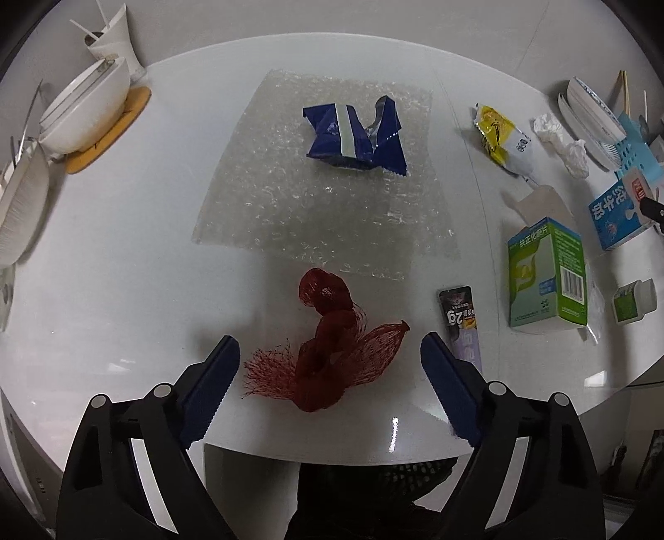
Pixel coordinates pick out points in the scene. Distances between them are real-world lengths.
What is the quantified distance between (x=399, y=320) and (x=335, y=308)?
4.9 centimetres

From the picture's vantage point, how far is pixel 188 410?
6.2cm

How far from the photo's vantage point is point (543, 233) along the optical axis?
5.24 inches

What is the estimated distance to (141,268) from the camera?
0.544ft

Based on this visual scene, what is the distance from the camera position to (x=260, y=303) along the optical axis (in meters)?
0.159

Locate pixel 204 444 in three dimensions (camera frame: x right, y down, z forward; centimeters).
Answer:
(-8.6, 11.7, 13.1)

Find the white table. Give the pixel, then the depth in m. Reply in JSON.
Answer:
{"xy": [125, 291], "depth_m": 0.160}

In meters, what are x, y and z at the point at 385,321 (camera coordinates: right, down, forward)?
(0.035, 0.030, 0.157)

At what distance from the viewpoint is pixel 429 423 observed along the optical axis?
13.7 centimetres

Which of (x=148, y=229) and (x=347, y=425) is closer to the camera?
(x=347, y=425)

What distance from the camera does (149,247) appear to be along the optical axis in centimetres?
17.1

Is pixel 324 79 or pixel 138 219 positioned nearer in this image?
pixel 138 219

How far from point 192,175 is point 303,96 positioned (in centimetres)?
14.0

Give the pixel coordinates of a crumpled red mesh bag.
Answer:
(328, 357)

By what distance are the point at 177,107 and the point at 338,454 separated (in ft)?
1.278

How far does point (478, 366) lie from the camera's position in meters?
0.143

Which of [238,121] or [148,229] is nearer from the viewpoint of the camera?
[148,229]

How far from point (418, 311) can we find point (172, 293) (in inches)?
6.80

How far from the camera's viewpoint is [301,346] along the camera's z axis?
0.467 feet
